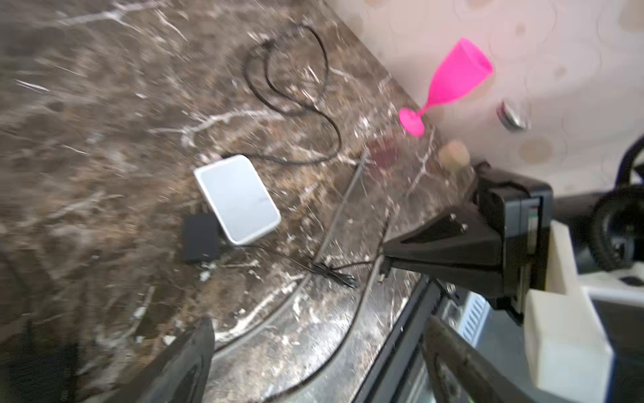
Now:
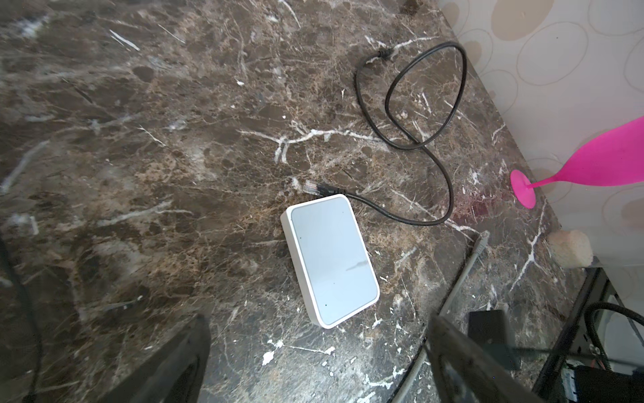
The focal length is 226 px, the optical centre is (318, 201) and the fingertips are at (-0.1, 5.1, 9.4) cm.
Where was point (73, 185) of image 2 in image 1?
[21, 195]
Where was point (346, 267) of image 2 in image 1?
[250, 203]
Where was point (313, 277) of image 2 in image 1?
[222, 214]
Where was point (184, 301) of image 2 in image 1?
[130, 253]
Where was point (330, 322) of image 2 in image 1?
[240, 240]
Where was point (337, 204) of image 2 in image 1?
[237, 162]
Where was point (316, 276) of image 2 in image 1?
[224, 212]
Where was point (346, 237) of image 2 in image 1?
[248, 184]
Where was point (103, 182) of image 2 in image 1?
[44, 189]
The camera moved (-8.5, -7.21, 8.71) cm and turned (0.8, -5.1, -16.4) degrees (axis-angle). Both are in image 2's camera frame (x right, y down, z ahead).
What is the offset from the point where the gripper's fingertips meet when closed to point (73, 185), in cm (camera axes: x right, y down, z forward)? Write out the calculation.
Match in image 1: (21, 195)
Lens distortion: small
With the camera's turn undone = (21, 195) rotated by (-0.8, 5.1, 16.4) degrees = (82, 126)
Parallax in y = 126 - 185 = -59 px
Pixels from centre = 126 - 201 = -75 px
Depth = (focal length * move down - pixels from centre * move ahead) / parallax = (226 * (-7.21) - (-75) * 8.71) / (-59) = (-1629.46 - (-653.25)) / (-59) = -976.21 / (-59) = 16.5 cm
Right of the camera = (x - centre x) * depth / focal length = (73 - 318) * 16.5 / 226 = -17.9 cm
Down from the camera = (y - centre y) * depth / focal length = (185 - 201) * 16.5 / 226 = -1.2 cm
Offset = (right, down, depth) - fingertips = (-17.9, -1.2, 16.5) - (-0.1, 5.1, 9.4) = (-17.8, -6.3, 7.1) cm
Would closing now pinch that exact spot? no
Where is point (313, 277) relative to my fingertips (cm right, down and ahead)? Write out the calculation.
Match in image 1: (222, 214)
Lens distortion: small
With the camera's turn undone = (222, 214) rotated by (-0.8, 5.1, 16.4) degrees = (244, 193)
Parallax in y = 193 - 277 = -84 px
Pixels from centre = 193 - 201 = -8 px
Depth = (focal length * move down - pixels from centre * move ahead) / parallax = (226 * (-7.21) - (-8) * 8.71) / (-84) = (-1629.46 - (-69.68)) / (-84) = -1559.78 / (-84) = 18.6 cm
Right of the camera: about -0.4 cm
Down from the camera: about 5.9 cm
Offset = (right, down, depth) - fingertips = (-0.4, 5.9, 18.6) - (-0.1, 5.1, 9.4) = (-0.3, 0.8, 9.2) cm
Would closing now pinch that exact spot? no
